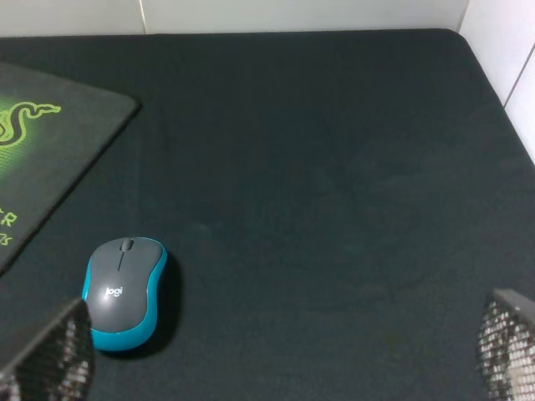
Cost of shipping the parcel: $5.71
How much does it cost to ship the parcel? Shipping the parcel costs $5.71.
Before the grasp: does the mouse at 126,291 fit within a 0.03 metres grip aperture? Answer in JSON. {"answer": false}
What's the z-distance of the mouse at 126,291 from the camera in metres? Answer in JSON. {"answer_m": 0.365}
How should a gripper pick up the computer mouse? Gently, by its two long sides.
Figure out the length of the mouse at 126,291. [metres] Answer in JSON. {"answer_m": 0.088}
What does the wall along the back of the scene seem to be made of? It seems to be made of glossy white tiles.
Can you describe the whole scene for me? A computer mouse sits on a dark, mostly empty surface, with part of a dark mat with a green design to its left. White tiled walls run along the back and right side. Textured gripper fingers poke in at the lower left and right corners.
